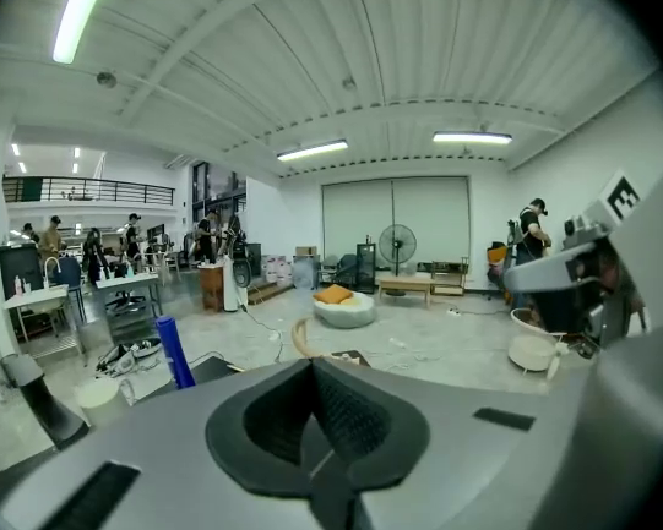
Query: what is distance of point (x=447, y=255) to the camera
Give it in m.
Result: 3.97
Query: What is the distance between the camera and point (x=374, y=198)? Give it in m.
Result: 4.36
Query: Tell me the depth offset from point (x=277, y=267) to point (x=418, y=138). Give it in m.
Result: -1.34
